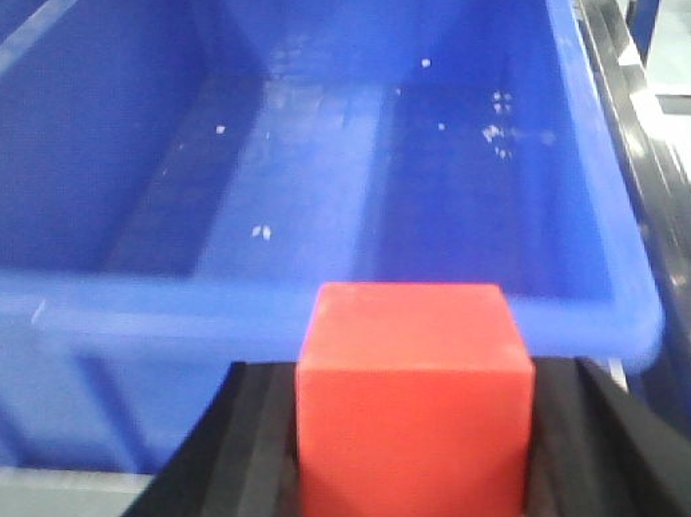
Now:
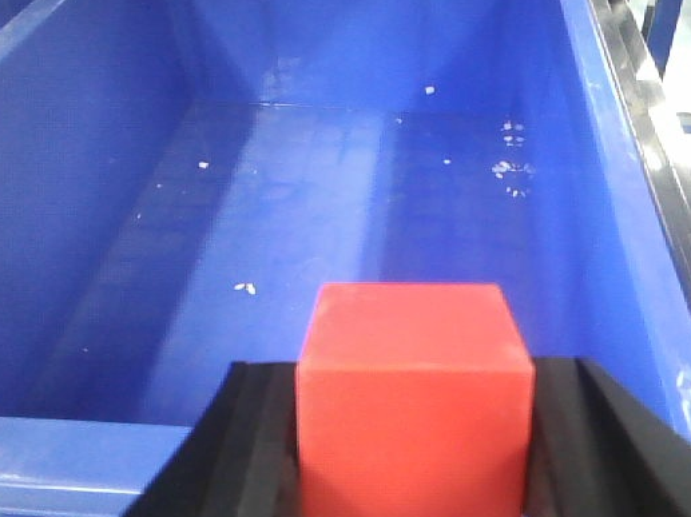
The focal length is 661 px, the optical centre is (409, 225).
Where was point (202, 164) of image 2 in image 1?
[219, 129]
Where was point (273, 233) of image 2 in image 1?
[285, 187]
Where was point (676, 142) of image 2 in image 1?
[650, 110]
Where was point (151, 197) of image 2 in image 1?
[174, 156]
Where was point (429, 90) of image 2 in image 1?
[425, 62]
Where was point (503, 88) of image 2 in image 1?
[492, 62]
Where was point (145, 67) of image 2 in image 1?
[168, 40]
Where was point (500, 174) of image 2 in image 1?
[489, 137]
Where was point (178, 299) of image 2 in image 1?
[202, 241]
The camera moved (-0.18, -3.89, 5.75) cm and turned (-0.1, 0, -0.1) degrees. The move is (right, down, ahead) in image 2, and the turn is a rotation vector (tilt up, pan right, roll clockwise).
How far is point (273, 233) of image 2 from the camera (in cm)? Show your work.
Match in image 1: (285, 187)
Lens distortion: small
Without the rotation = (285, 187) rotated by (0.1, 0, 0.1) degrees = (285, 186)
Disparity in y = 186 - 233 = -47 px
Pixels from centre = 186 - 225 = -39 px
Depth = (focal length · move down - pixels from centre · move ahead) / disparity = (661 · (-3.89) - (-39) · 5.75) / (-47) = (-2571.29 - (-224.25)) / (-47) = -2347.04 / (-47) = 49.9 cm
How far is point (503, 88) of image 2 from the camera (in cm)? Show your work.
Match in image 1: (492, 62)
Lens distortion: small
Without the rotation = (492, 62) rotated by (0.1, 0, 0.1) degrees = (492, 61)
Disparity in y = 61 - 88 = -27 px
Pixels from centre = 61 - 225 = -164 px
Depth = (focal length · move down - pixels from centre · move ahead) / disparity = (661 · (-3.89) - (-164) · 5.75) / (-27) = (-2571.29 - (-943)) / (-27) = -1628.29 / (-27) = 60.3 cm
